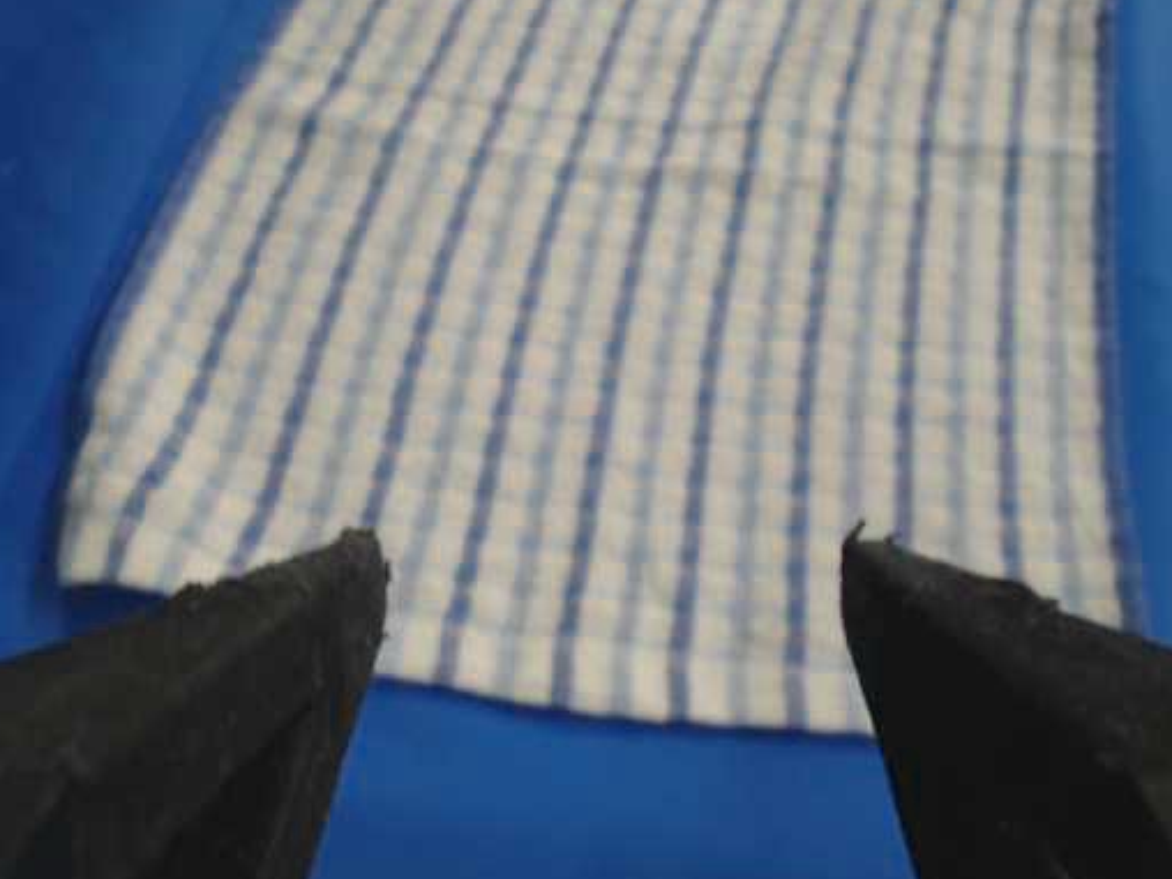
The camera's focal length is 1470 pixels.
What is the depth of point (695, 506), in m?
0.360
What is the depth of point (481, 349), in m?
0.389
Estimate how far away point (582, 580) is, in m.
0.346
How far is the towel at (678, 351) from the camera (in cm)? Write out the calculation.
Physical size ≈ 27.0 cm
Endpoints: (98, 351), (1113, 351)
Apparent size = 1113 − 98 = 1015 px
Depth = focal length × physical size / apparent size = 1470 × 27.0 / 1015 = 39.1 cm
